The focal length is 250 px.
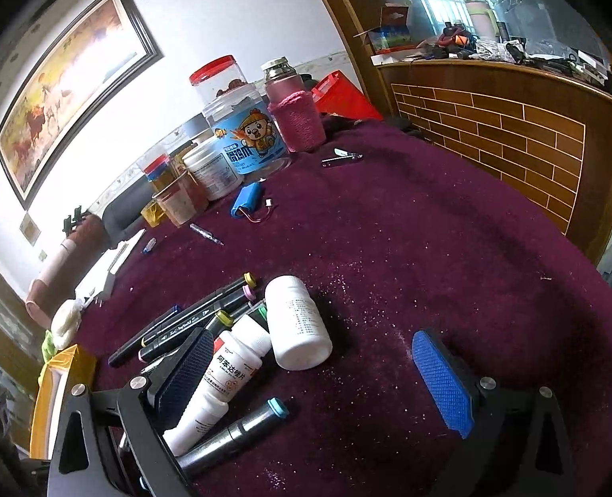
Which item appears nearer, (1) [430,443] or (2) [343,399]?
(1) [430,443]

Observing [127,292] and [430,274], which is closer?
[430,274]

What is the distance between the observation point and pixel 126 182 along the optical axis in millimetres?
1418

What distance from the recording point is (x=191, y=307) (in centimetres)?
20.6

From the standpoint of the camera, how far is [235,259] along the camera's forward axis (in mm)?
260

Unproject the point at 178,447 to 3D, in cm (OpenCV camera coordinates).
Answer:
(-8.3, 12.5, 10.1)

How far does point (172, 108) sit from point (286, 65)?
4.651 feet

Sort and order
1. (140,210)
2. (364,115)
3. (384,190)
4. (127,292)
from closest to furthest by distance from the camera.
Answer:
(384,190)
(127,292)
(364,115)
(140,210)

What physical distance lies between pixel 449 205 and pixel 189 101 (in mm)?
1699

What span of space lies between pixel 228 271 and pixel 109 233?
168.4 centimetres

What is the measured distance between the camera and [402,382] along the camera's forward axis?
110 mm

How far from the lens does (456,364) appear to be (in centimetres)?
7.2

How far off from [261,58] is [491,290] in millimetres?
1741

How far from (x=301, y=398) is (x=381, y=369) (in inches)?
1.96

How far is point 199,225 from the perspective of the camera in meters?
0.376

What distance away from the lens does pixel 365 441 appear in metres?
0.093

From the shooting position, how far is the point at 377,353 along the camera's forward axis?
129mm

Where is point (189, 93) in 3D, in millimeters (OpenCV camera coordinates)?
(-770, -1036, 1247)

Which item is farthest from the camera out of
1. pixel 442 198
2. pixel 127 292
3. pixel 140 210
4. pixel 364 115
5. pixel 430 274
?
pixel 140 210

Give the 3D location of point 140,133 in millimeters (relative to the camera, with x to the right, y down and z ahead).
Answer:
(-1143, -816, 1281)

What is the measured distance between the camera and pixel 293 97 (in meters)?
0.347

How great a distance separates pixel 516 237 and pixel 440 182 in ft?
0.319

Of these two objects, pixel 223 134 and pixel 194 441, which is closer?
pixel 194 441
